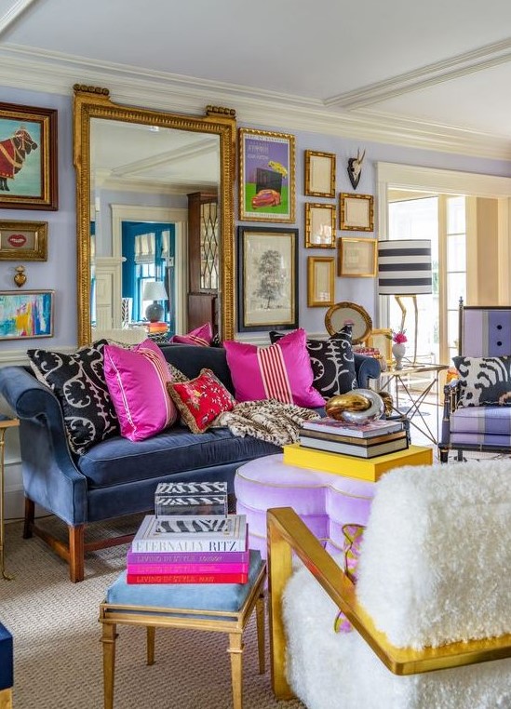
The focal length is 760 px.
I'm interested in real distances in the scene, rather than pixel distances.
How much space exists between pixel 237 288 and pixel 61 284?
4.06 feet

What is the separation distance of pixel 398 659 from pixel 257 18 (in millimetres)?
3105

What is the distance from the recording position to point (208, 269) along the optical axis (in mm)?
4891

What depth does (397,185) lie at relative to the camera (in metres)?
5.95

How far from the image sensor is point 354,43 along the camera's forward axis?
3.94m

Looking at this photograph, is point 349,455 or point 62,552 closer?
point 349,455

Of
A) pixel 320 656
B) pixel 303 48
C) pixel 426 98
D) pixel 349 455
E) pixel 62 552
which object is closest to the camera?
pixel 320 656

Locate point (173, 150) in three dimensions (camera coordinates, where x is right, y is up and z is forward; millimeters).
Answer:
(-505, 1260, 4703)

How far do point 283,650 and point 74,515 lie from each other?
141 cm

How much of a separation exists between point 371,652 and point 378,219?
15.3 ft

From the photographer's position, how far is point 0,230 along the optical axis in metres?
4.08

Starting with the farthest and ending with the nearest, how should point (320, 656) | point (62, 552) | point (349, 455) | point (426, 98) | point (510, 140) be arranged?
point (510, 140) > point (426, 98) > point (62, 552) > point (349, 455) > point (320, 656)

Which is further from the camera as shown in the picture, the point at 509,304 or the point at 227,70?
the point at 509,304

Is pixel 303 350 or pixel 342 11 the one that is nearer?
pixel 342 11

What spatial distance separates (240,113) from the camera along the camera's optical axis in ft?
16.4

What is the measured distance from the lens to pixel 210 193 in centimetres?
488

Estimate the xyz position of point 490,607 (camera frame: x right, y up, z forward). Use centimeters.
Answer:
(43, -46, 139)

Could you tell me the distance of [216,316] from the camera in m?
4.95

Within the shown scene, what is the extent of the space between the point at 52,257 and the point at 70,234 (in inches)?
6.6

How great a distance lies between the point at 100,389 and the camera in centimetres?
366

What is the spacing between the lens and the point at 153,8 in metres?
3.47

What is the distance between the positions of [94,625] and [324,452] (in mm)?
1069

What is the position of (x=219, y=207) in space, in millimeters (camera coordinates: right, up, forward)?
(-234, 946, 4922)
